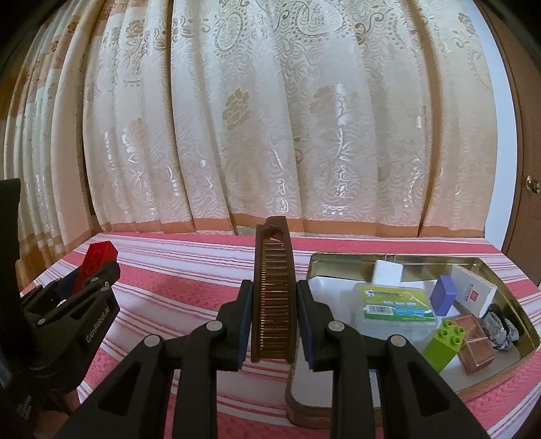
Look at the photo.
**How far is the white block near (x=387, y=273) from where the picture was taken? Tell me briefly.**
0.221 metres.

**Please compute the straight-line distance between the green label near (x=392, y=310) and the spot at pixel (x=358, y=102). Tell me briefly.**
0.341 metres or so.

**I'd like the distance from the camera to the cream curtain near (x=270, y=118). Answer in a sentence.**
I'd estimate 0.329 metres.

